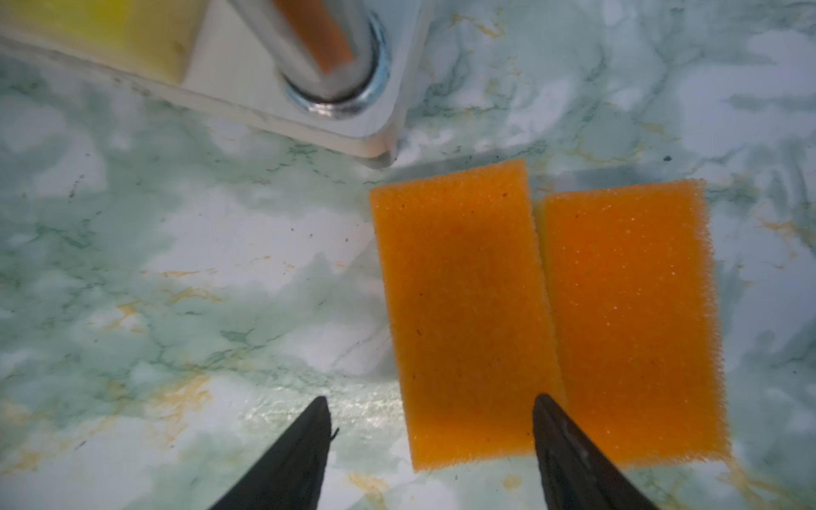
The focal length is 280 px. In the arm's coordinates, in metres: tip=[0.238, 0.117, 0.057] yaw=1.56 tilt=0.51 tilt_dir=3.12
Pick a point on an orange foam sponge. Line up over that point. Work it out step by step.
Orange foam sponge: at (457, 241)
Going straight down, the gripper lands at: (427, 375)
Error right in the picture ≈ 0.013 m
Error up in the picture ≈ 0.054 m
Picture right, in the arm's axes = (cos(yaw), sin(yaw)) = (cos(1.56), sin(1.56)) = (0.011, 1.000)
Picture up, in the arm's axes = (-sin(yaw), cos(yaw)) = (-1.000, 0.011)
Move = error right × picture right + error up × picture up = 0.013 × (0.011, 1.000) + 0.054 × (-1.000, 0.011) = (-0.054, 0.014) m
New position = tip + move = (0.238, 0.117) + (-0.054, 0.014) = (0.184, 0.131) m
Length of the move = √((-0.054)² + 0.014²) = 0.056 m
Already lined up (within 0.02 m)? 0.056 ≥ 0.02, so no
